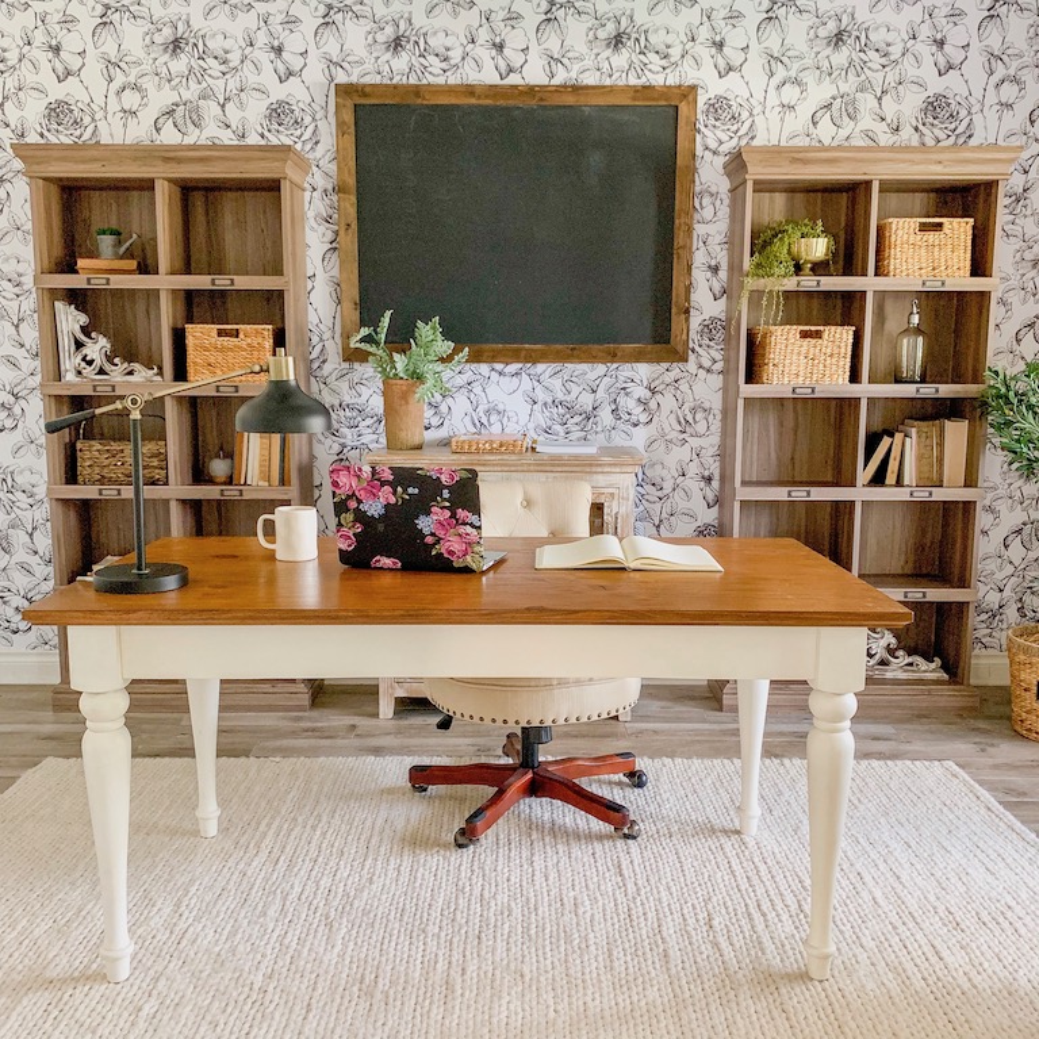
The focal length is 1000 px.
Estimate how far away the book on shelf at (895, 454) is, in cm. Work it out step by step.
Edge pixels: (899, 430), (890, 485)
True size ≈ 20.4 cm
Size in pixels = √((899 − 890)² + (485 − 430)²) = 56 px
Depth = focal length × true size / size in pixels = 1000 × 20.4 / 56 = 364.3 cm
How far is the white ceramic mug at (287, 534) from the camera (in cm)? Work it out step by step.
Edge pixels: (256, 534), (317, 534)
True size ≈ 14.0 cm
Size in pixels = 317 − 256 = 61 px
Depth = focal length × true size / size in pixels = 1000 × 14.0 / 61 = 229.5 cm
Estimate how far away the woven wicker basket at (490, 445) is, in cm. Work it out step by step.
Edge pixels: (449, 444), (530, 444)
True size ≈ 28.5 cm
Size in pixels = 530 − 449 = 81 px
Depth = focal length × true size / size in pixels = 1000 × 28.5 / 81 = 351.9 cm
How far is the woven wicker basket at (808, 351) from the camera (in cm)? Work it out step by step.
Edge pixels: (748, 355), (852, 355)
True size ≈ 36.4 cm
Size in pixels = 852 − 748 = 104 px
Depth = focal length × true size / size in pixels = 1000 × 36.4 / 104 = 350.0 cm
